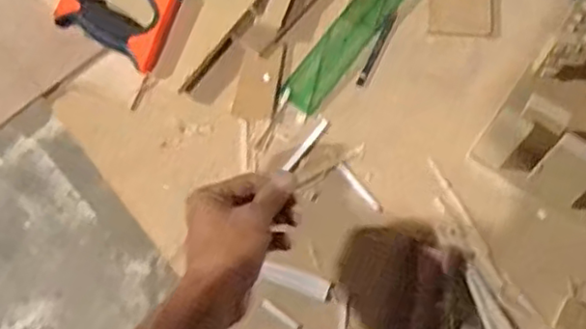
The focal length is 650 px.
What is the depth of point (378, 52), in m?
0.71
